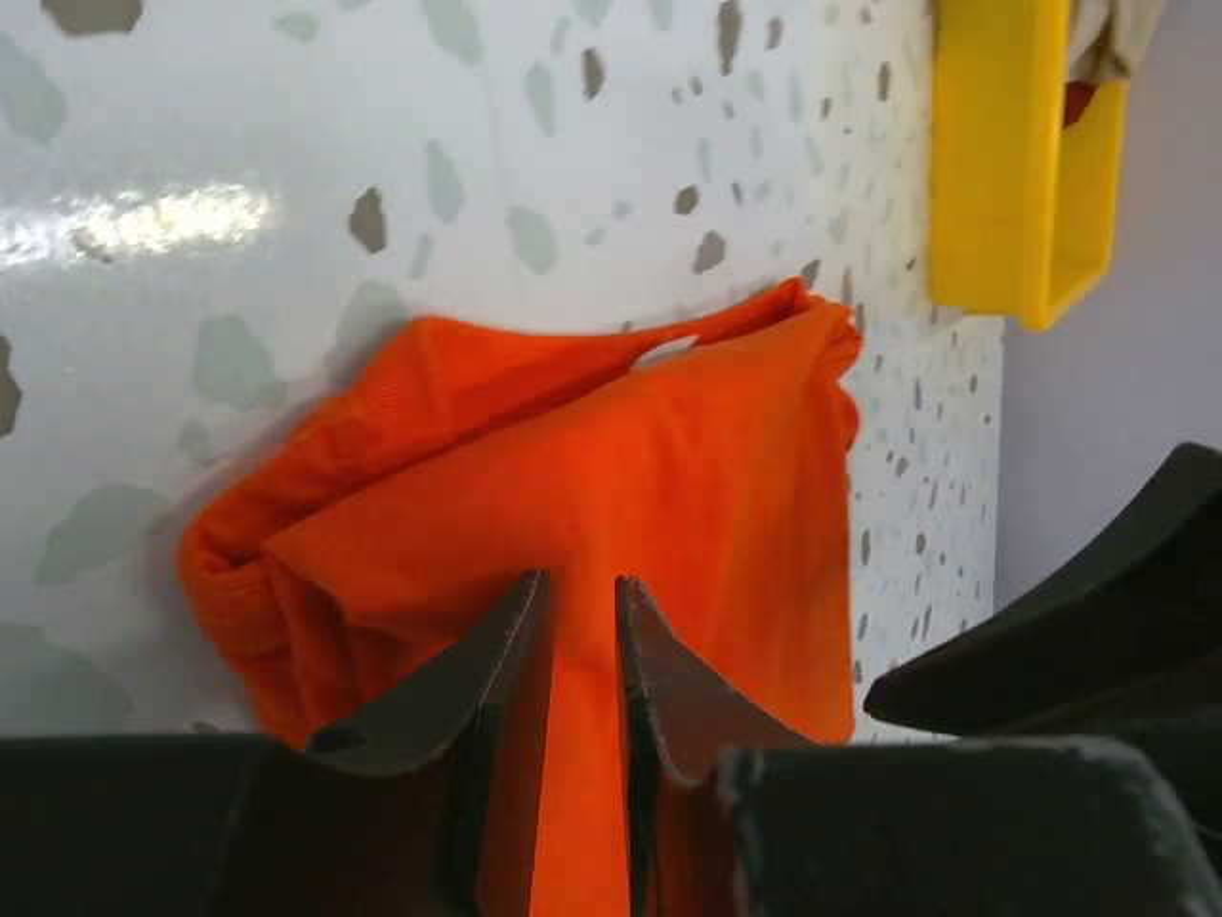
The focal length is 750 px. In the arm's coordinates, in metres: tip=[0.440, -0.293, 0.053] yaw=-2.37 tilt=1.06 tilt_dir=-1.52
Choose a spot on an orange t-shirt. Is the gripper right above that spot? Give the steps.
Orange t-shirt: pixel (485, 457)
Going straight down, the gripper lands at: (447, 551)
Error right in the picture: about -0.007 m (as if seen from straight overhead; perspective puts the point's pixel right of the landing spot)
Error up in the picture: about 0.025 m
Picture right, in the arm's axes = (cos(yaw), sin(yaw)) = (cos(-2.37), sin(-2.37)) = (-0.717, -0.697)
Picture up, in the arm's axes = (-sin(yaw), cos(yaw)) = (0.697, -0.717)
Move = error right * picture right + error up * picture up = -0.007 * (-0.717, -0.697) + 0.025 * (0.697, -0.717) = (0.022, -0.013) m
Goal = tip + move = (0.440, -0.293) + (0.022, -0.013) = (0.462, -0.306) m
Length of the move = sqrt(0.022^2 + (-0.013)^2) = 0.026 m
Lined up (within 0.02 m)? 0.026 >= 0.02, so no
